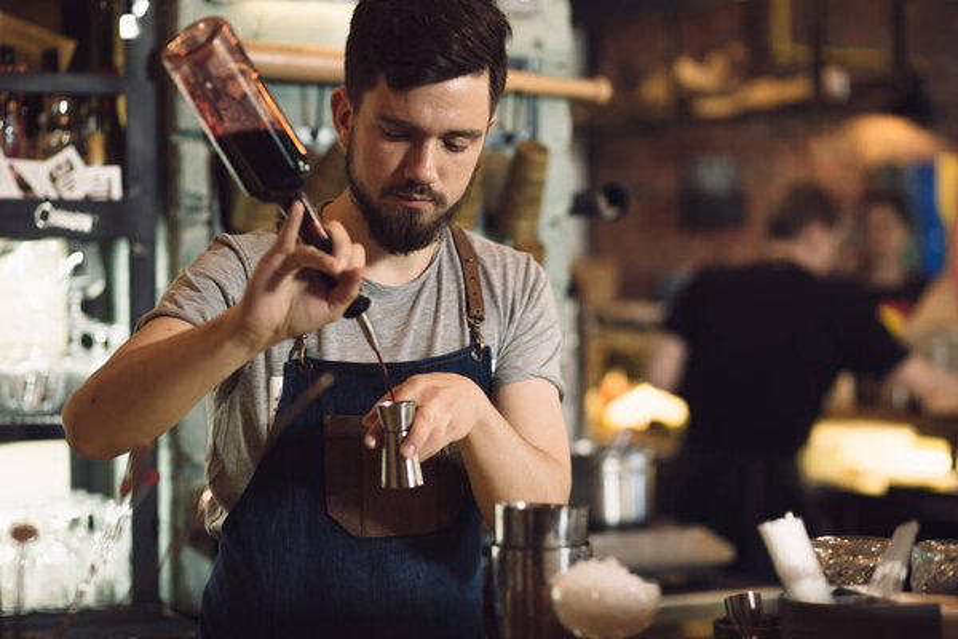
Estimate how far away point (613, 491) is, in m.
3.170
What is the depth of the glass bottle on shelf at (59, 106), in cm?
268.0
